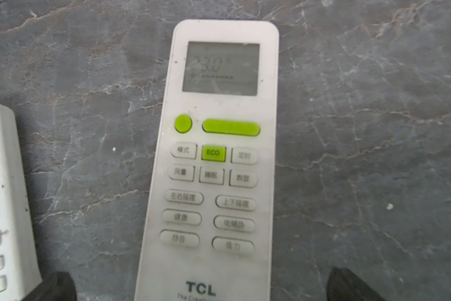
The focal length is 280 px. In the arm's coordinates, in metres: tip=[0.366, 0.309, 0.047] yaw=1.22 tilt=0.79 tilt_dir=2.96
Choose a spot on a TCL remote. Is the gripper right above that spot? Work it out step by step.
TCL remote: pixel (212, 180)
Spot straight below the gripper: (205, 274)
Gap right in the image ≈ 0.003 m
Gap up in the image ≈ 0.035 m
Image right, in the arm's axes = (cos(yaw), sin(yaw)) = (cos(1.22), sin(1.22)) = (0.344, 0.939)
Image up, in the arm's axes = (-sin(yaw), cos(yaw)) = (-0.939, 0.344)
Move = gap right × image right + gap up × image up = 0.003 × (0.344, 0.939) + 0.035 × (-0.939, 0.344) = (-0.032, 0.015) m
Target = tip + move = (0.366, 0.309) + (-0.032, 0.015) = (0.334, 0.324) m
Distance to move = √((-0.032)² + 0.015²) = 0.035 m
Lined up (within 0.02 m)? 0.035 ≥ 0.02, so no
